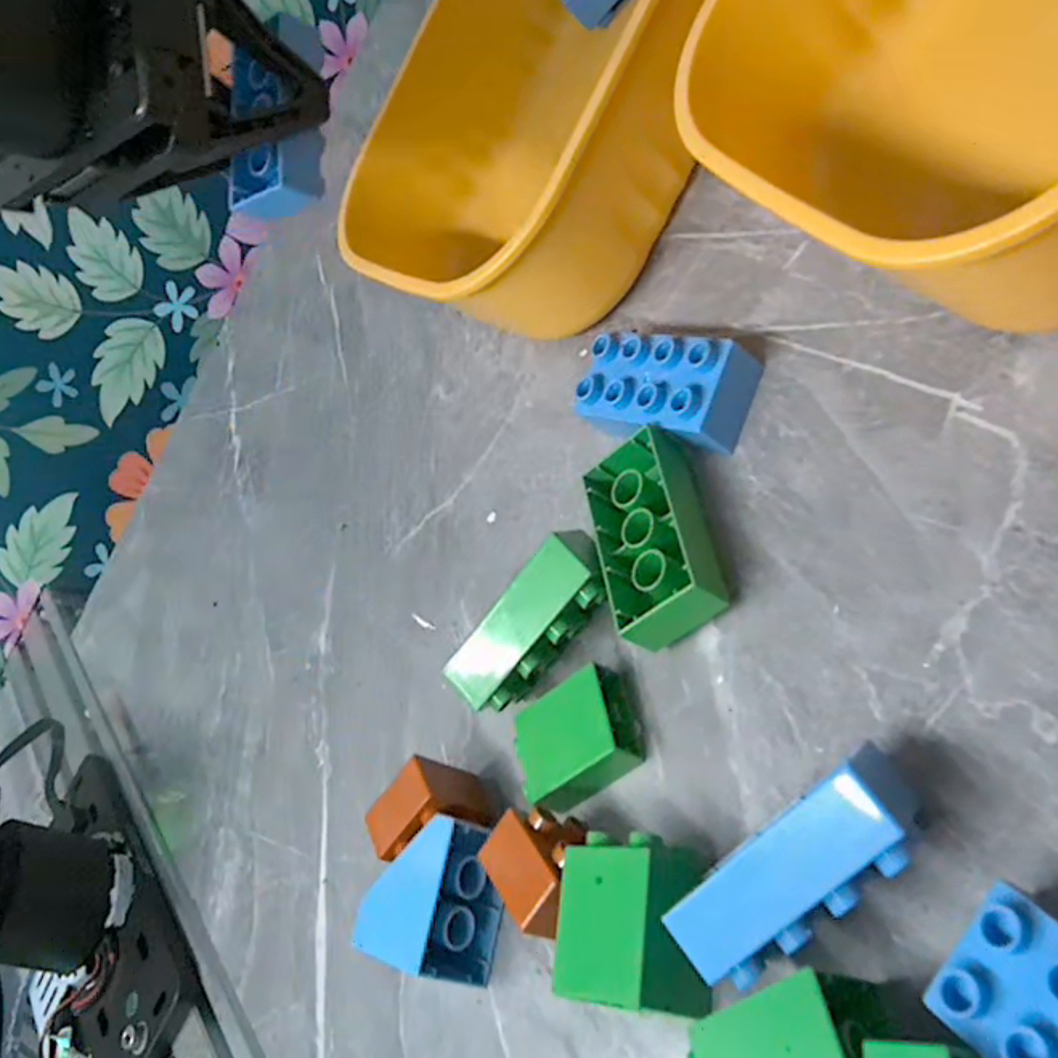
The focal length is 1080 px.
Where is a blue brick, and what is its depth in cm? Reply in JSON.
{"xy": [838, 835], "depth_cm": 25.7}
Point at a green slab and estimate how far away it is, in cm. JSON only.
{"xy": [625, 968], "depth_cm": 28.8}
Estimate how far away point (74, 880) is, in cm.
53.0
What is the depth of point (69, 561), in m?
0.83
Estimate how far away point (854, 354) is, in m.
0.34
